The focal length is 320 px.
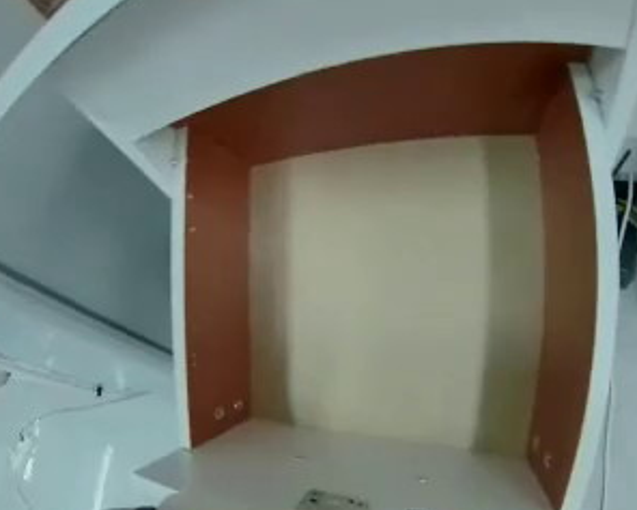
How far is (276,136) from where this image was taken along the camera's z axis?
0.993 feet

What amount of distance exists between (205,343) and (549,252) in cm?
28.5

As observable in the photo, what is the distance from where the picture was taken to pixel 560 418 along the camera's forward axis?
0.17 metres

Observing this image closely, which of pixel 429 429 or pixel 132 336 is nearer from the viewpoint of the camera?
pixel 429 429

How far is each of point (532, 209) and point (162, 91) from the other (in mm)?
281

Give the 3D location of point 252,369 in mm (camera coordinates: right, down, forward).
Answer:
(-67, 115, 313)

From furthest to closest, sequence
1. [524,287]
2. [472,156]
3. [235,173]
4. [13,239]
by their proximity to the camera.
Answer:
[13,239] → [235,173] → [472,156] → [524,287]

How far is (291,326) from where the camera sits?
307 millimetres

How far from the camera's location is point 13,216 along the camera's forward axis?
1.300ft

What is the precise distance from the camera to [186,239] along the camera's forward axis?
25.0 centimetres

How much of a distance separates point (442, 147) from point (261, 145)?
16.1 cm

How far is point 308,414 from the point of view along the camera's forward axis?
11.27 inches

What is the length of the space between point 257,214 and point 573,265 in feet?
0.90

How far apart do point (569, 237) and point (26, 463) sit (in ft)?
5.82

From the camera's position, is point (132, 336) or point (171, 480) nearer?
point (171, 480)

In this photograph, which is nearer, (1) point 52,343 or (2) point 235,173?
(2) point 235,173

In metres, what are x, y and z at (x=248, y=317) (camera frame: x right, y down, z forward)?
(-0.071, 0.062, 0.322)

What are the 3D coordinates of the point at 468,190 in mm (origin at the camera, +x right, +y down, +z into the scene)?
(126, -58, 277)

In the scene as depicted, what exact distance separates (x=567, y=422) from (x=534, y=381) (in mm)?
71

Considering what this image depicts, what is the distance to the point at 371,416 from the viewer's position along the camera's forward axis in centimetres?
26.8

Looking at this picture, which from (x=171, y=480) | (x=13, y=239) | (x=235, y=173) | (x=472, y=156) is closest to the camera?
(x=171, y=480)

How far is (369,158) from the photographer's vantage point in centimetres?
31.1

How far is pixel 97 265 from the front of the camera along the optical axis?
537 millimetres
